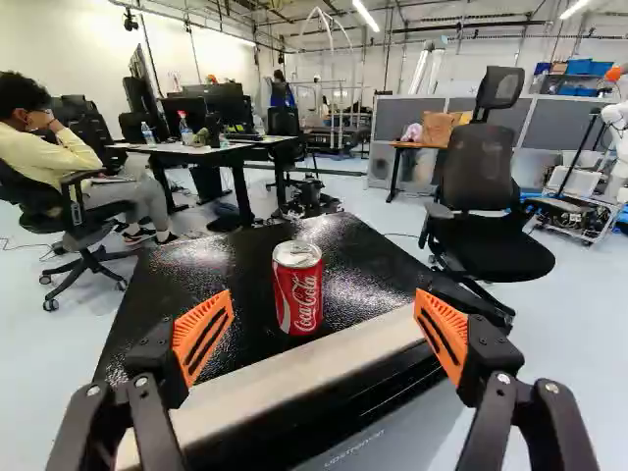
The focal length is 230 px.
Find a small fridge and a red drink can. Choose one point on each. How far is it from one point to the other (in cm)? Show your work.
Small fridge: pixel (196, 280), depth: about 37.4 cm
Red drink can: pixel (298, 288), depth: about 25.5 cm
Offset in the image plane: about 17.6 cm
Depth offset = 37.4 - 25.5 = 11.9 cm
Total distance = sqrt(offset in the image plane^2 + depth offset^2) = sqrt(17.6^2 + 11.9^2) = 21.2 cm
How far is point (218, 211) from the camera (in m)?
2.826
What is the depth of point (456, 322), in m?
0.138
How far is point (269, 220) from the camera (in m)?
2.534
